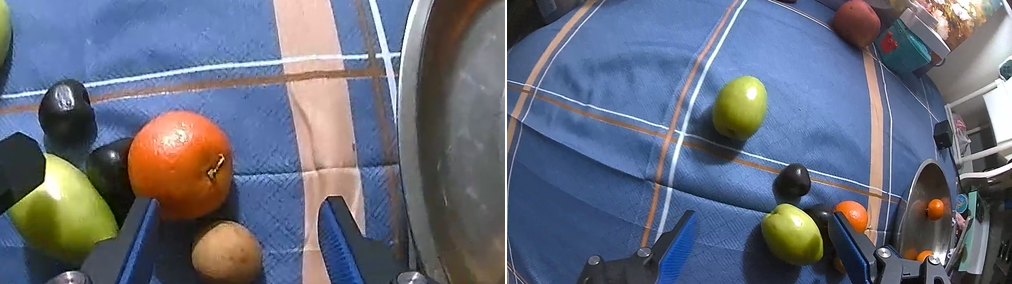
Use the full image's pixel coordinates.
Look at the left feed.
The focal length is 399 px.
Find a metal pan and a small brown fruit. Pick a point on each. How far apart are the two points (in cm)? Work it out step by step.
Metal pan: at (406, 80), depth ≈ 12.9 cm
Small brown fruit: at (226, 255), depth ≈ 13.2 cm
Offset in the image plane ≈ 8.7 cm
Depth offset = 13.2 - 12.9 = 0.3 cm
Distance = √(offset in the image plane² + depth offset²) = √(8.7² + 0.3²) = 8.7 cm
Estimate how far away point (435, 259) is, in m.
0.112
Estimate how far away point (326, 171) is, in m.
0.154
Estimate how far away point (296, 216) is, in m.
0.152
